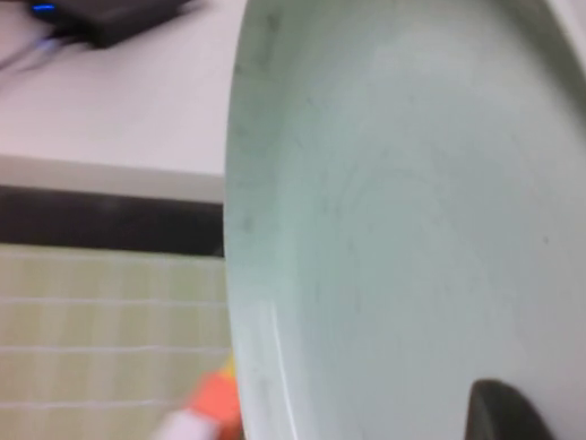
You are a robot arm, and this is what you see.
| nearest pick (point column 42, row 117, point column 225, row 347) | Point column 225, row 347. |
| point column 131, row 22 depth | 0.781 m. |
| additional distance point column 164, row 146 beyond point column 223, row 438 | 0.205 m. |
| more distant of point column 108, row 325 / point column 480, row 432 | Point column 108, row 325. |
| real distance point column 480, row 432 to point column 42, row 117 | 0.608 m. |
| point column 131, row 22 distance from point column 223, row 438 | 0.518 m. |
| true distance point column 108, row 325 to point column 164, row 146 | 0.206 m. |
